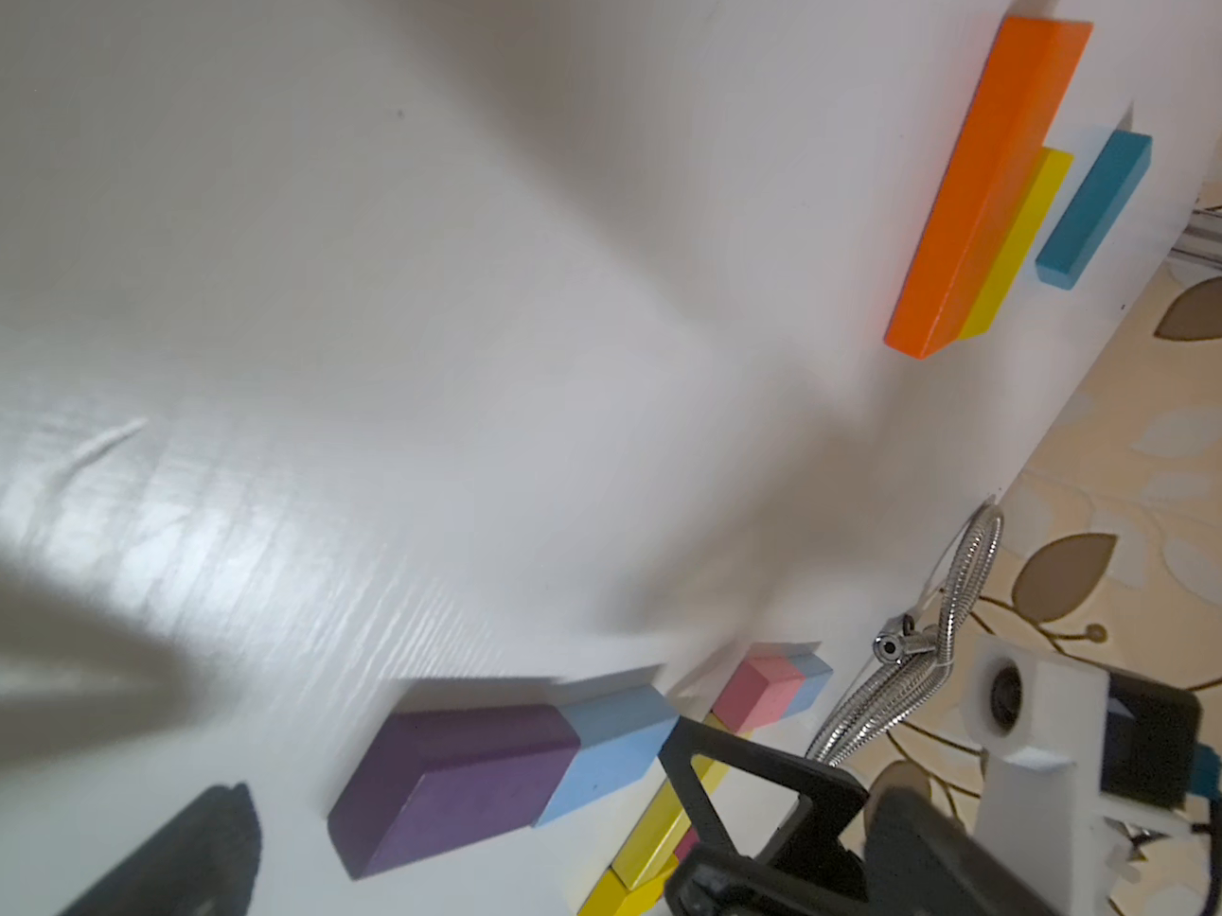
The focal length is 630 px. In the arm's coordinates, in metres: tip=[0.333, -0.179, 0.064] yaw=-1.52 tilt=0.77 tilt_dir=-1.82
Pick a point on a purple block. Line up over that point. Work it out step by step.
Purple block: pixel (451, 791)
Going straight down, the gripper lands at: (399, 624)
Gap right in the image ≈ -0.002 m
Gap up in the image ≈ -0.038 m
Image right, in the arm's axes = (cos(yaw), sin(yaw)) = (cos(-1.52), sin(-1.52)) = (0.051, -0.999)
Image up, in the arm's axes = (-sin(yaw), cos(yaw)) = (0.999, 0.051)
Move = gap right × image right + gap up × image up = -0.002 × (0.051, -0.999) + (-0.038) × (0.999, 0.051) = (-0.038, 0.000) m
New position = tip + move = (0.333, -0.179) + (-0.038, 0.000) = (0.295, -0.179) m
Length of the move = √((-0.038)² + 0.000²) = 0.038 m
Lined up before moving (within 0.02 m)? 0.038 ≥ 0.02, so no
